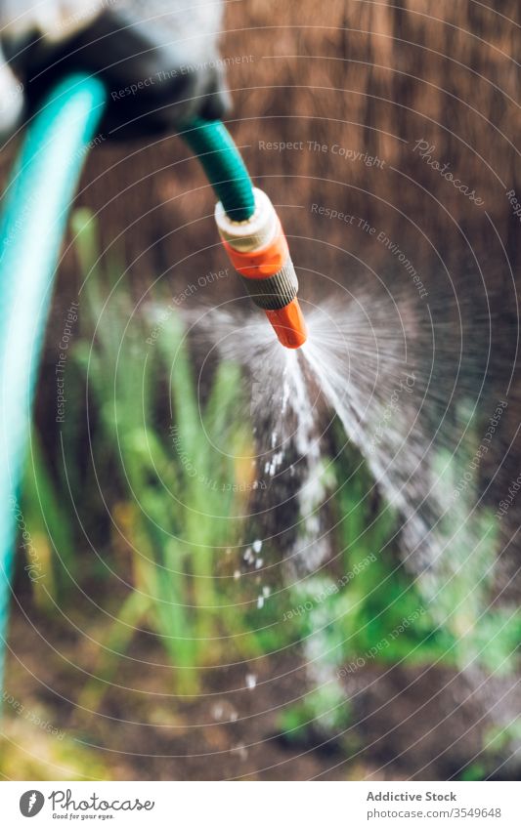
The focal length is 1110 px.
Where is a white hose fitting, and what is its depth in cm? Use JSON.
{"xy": [250, 227], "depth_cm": 59.9}
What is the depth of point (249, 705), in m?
0.694
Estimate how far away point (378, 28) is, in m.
0.647
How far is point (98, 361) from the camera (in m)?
0.680
